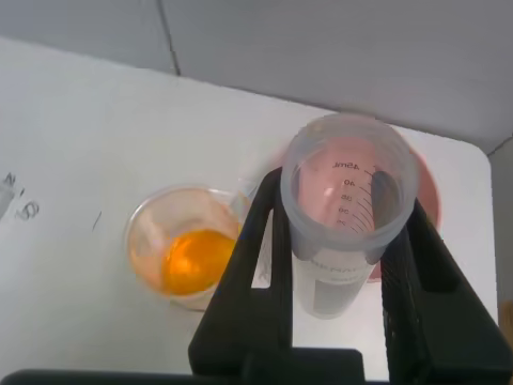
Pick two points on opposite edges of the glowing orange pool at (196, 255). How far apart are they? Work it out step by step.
Actual span ≈ 6.5 cm
Edge pixels: (180, 295), (208, 229)
Apparent span = √((208 − 180)² + (295 − 229)²) = 72 px
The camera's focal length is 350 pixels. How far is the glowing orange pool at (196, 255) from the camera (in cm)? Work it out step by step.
Distance = focal length × actual span ÷ apparent span = 350 × 6.5 ÷ 72 = 31.6 cm
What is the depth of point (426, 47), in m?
0.316
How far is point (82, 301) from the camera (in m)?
0.300
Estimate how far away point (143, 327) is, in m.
0.298
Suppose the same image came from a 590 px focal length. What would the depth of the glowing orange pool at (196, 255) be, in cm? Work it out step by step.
Distance = focal length × actual span ÷ apparent span = 590 × 6.5 ÷ 72 = 53.3 cm
